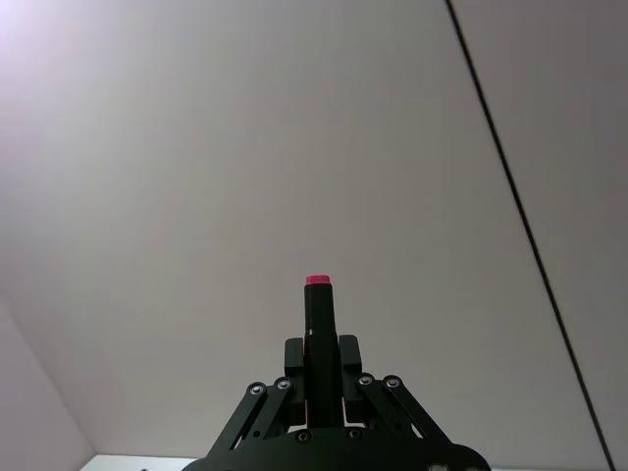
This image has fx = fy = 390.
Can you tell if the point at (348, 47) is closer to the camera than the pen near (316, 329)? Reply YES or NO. NO
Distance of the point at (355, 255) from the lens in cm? 41.0
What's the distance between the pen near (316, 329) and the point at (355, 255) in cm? 25.1
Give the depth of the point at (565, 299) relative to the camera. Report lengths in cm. 33.6
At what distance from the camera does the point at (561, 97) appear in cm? 28.5
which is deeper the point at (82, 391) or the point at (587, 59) point at (82, 391)
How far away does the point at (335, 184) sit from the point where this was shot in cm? 39.1
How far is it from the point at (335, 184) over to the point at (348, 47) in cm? 12.6
